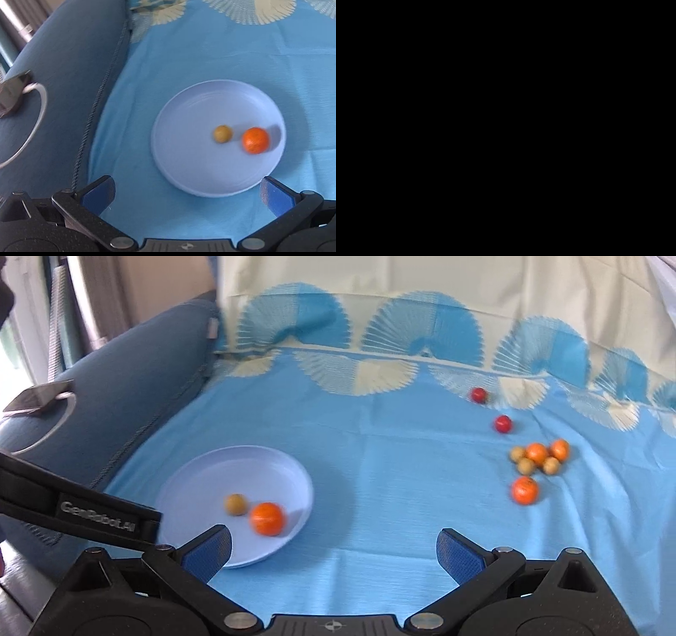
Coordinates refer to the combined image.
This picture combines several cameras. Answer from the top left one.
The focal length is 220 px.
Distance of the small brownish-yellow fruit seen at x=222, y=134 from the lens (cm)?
It's about 33 centimeters away.
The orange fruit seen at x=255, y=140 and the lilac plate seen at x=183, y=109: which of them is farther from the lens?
I'd go with the lilac plate.
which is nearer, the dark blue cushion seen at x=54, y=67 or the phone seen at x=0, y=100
The phone is closer to the camera.
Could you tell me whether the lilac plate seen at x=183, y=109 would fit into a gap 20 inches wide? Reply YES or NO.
YES
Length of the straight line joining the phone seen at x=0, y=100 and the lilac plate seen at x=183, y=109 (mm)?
I get 310 millimeters.
